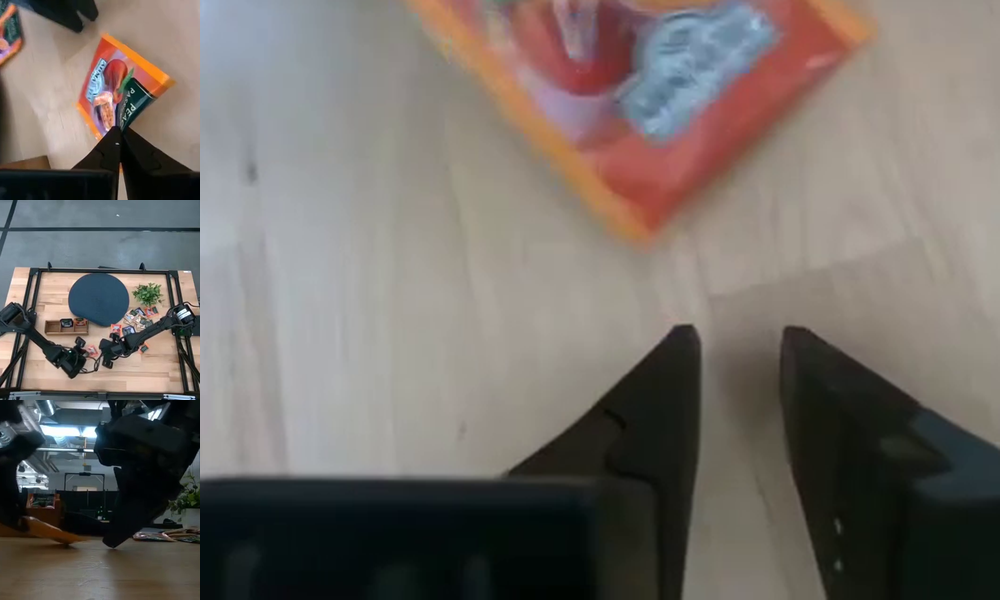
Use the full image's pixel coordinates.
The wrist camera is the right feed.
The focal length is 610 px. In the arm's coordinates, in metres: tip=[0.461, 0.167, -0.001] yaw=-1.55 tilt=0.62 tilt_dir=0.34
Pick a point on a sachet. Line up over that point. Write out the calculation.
Sachet: pixel (624, 44)
Going straight down, the gripper lands at: (747, 364)
Offset right in the image ~ -0.019 m
Offset up in the image ~ 0.056 m
Image right, in the arm's axes = (cos(yaw), sin(yaw)) = (cos(-1.55), sin(-1.55)) = (0.021, -1.000)
Image up, in the arm's axes = (-sin(yaw), cos(yaw)) = (1.000, 0.021)
Move = offset right * image right + offset up * image up = -0.019 * (0.021, -1.000) + 0.056 * (1.000, 0.021) = (0.056, 0.020) m
New position = tip + move = (0.461, 0.167) + (0.056, 0.020) = (0.517, 0.187) m
Length of the move = sqrt(0.056**2 + 0.020**2) = 0.059 m
Lined up to begin with (within 0.02 m)? 0.059 >= 0.02, so no
